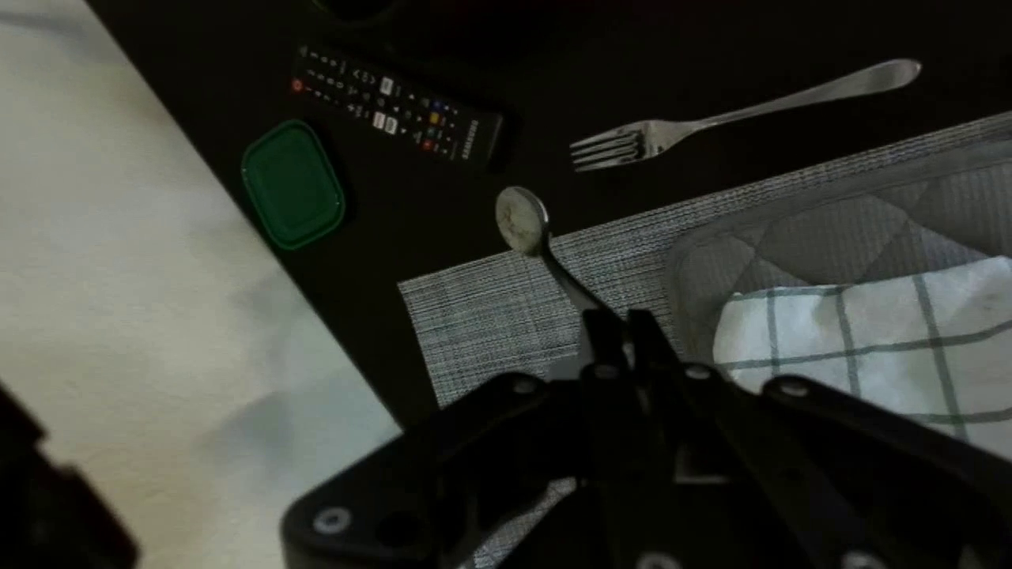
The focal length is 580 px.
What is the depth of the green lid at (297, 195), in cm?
46.8
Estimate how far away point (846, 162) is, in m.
0.310
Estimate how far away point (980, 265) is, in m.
0.278
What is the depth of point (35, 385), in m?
0.326
